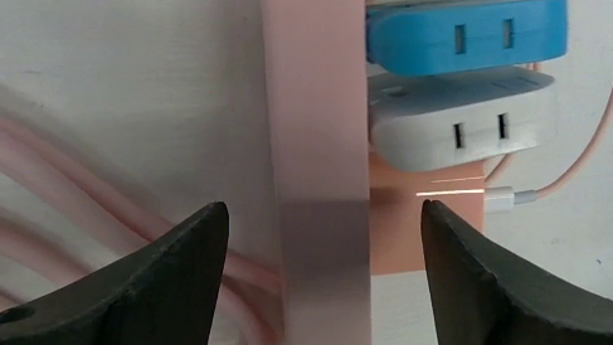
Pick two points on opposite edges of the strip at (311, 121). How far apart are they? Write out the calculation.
True size ≈ 2.6 cm
Opposite edges: (268, 122), (365, 121)
Size in the image = √((365 − 268)² + (122 − 121)²) = 97 px
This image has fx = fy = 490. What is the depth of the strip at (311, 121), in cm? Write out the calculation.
Depth = focal length × true size / size in the image = 490 × 2.6 / 97 = 13.1 cm
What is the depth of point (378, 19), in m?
0.13
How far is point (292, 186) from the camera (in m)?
0.14
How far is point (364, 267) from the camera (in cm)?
14.6
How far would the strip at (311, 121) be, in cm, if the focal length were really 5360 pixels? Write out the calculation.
Depth = focal length × true size / size in the image = 5360 × 2.6 / 97 = 143.7 cm
